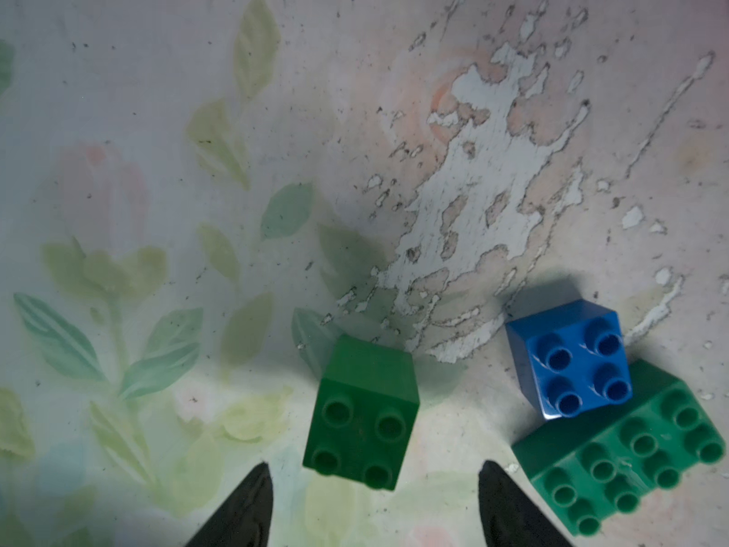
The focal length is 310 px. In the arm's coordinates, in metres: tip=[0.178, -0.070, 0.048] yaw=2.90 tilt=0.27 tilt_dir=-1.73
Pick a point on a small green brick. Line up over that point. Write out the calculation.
Small green brick: pixel (361, 417)
Spot straight below the gripper: (375, 460)
Error right in the picture ~ -0.004 m
Error up in the picture ~ 0.013 m
Picture right, in the arm's axes = (cos(yaw), sin(yaw)) = (cos(2.90), sin(2.90)) = (-0.971, 0.239)
Picture up, in the arm's axes = (-sin(yaw), cos(yaw)) = (-0.239, -0.971)
Move = error right * picture right + error up * picture up = -0.004 * (-0.971, 0.239) + 0.013 * (-0.239, -0.971) = (0.001, -0.014) m
New position = tip + move = (0.178, -0.070) + (0.001, -0.014) = (0.179, -0.084) m
Length of the move = sqrt(0.001**2 + (-0.014)**2) = 0.014 m
Lined up already (within 0.02 m)? 0.014 < 0.02, so yes
